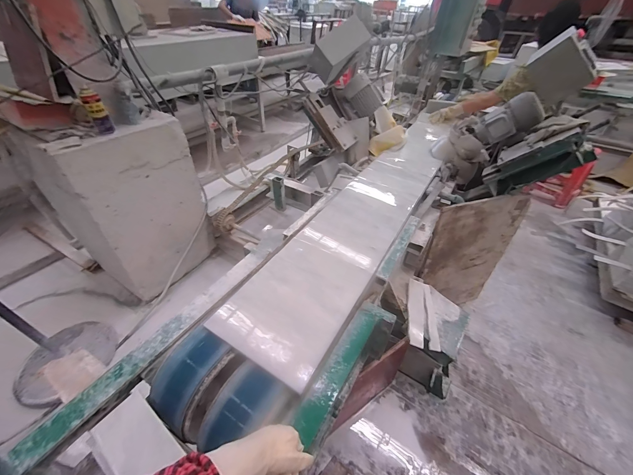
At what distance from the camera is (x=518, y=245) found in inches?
82.36

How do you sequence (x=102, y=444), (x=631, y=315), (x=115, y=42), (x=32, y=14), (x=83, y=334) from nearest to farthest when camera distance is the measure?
1. (x=102, y=444)
2. (x=32, y=14)
3. (x=115, y=42)
4. (x=83, y=334)
5. (x=631, y=315)

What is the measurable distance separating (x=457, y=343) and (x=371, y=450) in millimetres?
565

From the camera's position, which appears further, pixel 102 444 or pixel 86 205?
pixel 86 205

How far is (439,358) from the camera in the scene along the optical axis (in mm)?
1095

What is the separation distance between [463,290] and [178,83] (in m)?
2.136

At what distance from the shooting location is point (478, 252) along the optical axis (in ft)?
4.497

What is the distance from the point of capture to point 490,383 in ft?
4.253

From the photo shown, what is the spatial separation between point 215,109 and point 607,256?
8.961ft

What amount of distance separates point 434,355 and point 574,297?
1192mm

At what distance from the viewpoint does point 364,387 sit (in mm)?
1053

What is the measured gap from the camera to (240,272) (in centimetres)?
86.7

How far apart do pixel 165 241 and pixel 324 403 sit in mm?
1288

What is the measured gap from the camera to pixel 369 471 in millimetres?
1052

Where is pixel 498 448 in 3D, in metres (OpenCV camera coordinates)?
(0.753, 0.873, 1.111)

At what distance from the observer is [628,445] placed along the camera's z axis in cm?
111.6

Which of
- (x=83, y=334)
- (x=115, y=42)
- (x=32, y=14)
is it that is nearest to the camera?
(x=32, y=14)

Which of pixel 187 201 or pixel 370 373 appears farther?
pixel 187 201

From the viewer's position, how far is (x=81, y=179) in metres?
1.079

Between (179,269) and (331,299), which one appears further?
(179,269)

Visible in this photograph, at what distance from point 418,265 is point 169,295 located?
1420mm

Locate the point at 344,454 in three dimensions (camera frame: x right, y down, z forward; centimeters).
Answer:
(11.0, 87.1, 108.0)

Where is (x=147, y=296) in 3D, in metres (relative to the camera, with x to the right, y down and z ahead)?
(-0.949, 0.334, 1.511)
